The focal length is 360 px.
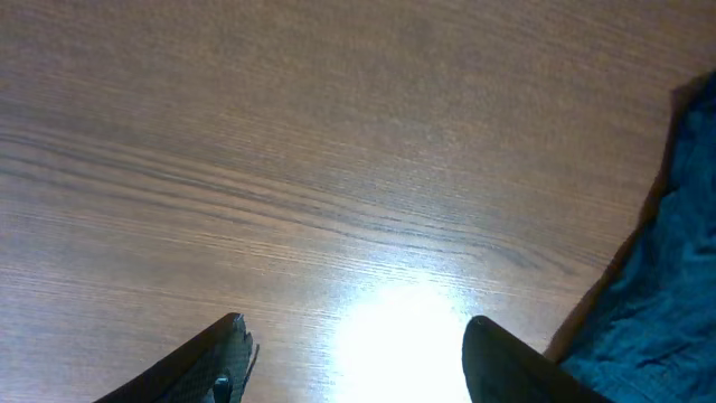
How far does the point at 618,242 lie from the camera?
330mm

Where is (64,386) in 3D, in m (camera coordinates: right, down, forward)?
(-0.222, 0.142, 0.275)

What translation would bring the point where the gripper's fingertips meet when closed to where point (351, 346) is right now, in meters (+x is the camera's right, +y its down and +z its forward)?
(-0.002, 0.089, 0.213)

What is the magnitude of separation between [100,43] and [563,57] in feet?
1.075

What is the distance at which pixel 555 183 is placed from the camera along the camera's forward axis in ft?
0.999

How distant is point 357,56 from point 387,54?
0.022 meters

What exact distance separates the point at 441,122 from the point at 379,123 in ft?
0.157

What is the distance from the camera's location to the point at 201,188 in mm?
257

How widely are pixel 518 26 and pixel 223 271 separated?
28.8 cm

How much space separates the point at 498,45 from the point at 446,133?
2.95 inches

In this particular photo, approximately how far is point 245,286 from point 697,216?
1.280 feet

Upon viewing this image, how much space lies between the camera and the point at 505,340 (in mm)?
76

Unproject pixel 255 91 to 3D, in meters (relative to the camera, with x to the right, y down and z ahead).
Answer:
(-0.068, -0.075, 0.248)

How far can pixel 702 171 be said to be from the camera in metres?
0.306

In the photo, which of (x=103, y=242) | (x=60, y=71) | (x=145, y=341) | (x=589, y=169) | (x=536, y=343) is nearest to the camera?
(x=60, y=71)

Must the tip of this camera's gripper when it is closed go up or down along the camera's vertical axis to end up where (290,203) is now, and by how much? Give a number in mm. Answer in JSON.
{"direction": "up", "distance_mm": 33}

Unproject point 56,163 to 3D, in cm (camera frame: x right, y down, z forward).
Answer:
(-19.8, -2.4, 23.8)

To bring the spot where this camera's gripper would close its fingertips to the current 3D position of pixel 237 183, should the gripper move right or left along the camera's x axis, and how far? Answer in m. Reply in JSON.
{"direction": "left", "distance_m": 0.084}

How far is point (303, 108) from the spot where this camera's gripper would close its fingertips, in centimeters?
19.3

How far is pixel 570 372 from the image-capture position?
329mm

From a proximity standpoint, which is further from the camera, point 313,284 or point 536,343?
point 536,343

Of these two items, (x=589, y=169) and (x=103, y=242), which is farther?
(x=589, y=169)

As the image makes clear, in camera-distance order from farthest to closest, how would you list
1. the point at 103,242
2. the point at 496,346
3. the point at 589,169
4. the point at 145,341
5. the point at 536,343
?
the point at 536,343 > the point at 589,169 > the point at 145,341 > the point at 103,242 > the point at 496,346

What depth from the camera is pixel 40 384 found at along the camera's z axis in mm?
271

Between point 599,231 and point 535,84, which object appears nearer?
point 535,84

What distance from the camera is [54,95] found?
22.9 cm

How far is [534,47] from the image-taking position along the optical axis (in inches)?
10.81
